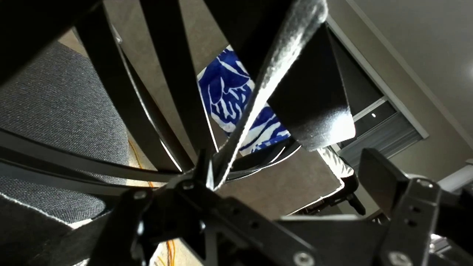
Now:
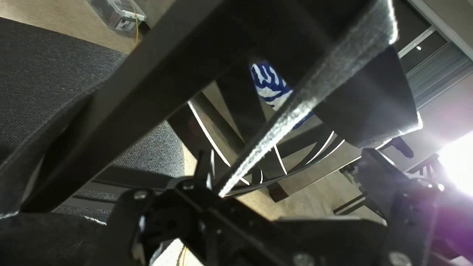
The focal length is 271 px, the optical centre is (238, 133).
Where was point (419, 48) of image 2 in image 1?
[373, 115]
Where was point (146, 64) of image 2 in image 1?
out of view
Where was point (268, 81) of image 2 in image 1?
[233, 117]
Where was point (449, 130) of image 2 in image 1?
hidden
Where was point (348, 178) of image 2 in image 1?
hidden
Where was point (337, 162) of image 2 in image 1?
[291, 205]
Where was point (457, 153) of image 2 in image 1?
hidden
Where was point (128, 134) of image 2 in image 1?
[27, 33]
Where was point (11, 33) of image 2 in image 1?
out of view
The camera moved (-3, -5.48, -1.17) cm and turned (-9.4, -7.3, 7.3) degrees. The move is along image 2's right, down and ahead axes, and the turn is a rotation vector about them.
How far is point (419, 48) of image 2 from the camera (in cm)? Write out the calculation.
Same point in image 1: (373, 115)
Lens distortion: small
With the camera's turn undone = (373, 115) rotated by (9.4, 7.3, -7.3) degrees = (418, 45)
Disparity in y = 45 - 48 = -3 px, too small to triangulate
Depth ≈ 363.0 cm
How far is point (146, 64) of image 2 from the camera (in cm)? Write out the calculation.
Same point in image 1: out of view, so can't triangulate
Depth ≈ 11.1 cm
